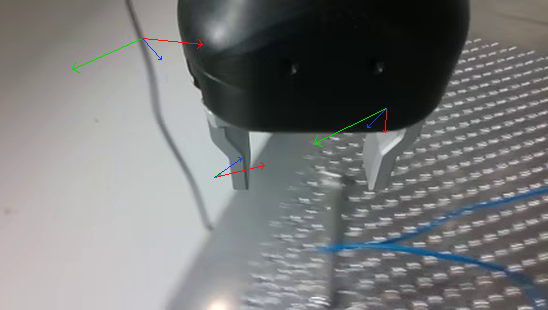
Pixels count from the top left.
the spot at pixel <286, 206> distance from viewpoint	35cm
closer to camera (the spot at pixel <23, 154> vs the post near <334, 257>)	the post near <334, 257>
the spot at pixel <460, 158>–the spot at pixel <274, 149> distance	18cm
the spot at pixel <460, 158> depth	37cm
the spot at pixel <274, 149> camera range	39cm
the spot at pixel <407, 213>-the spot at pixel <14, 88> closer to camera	the spot at pixel <407, 213>
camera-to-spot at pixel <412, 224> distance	33cm
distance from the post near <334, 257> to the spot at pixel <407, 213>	8cm
